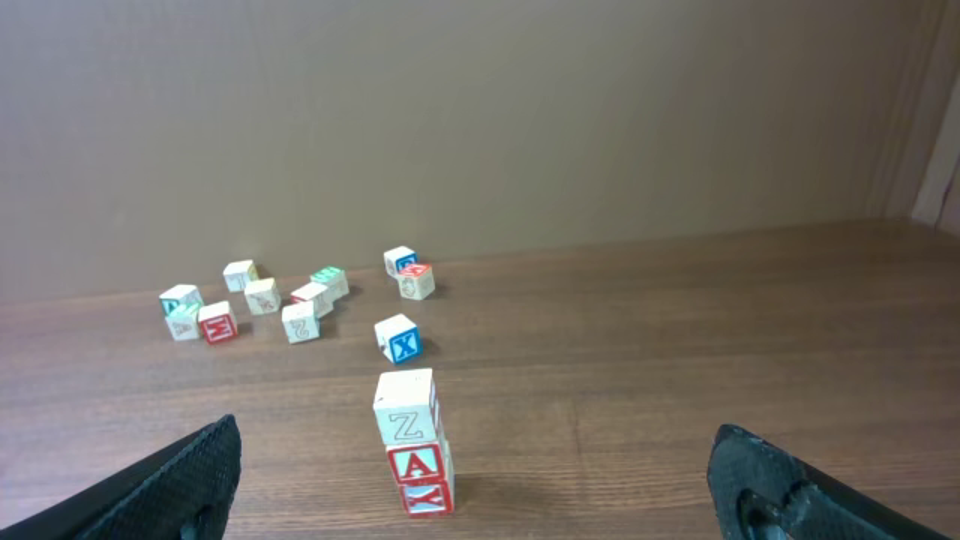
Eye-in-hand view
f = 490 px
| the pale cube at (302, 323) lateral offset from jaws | left: 17.5 centimeters |
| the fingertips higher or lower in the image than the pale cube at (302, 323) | lower |
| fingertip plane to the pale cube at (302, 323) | 34.4 centimeters |
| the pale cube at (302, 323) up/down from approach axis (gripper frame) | down: 17.9 centimeters |
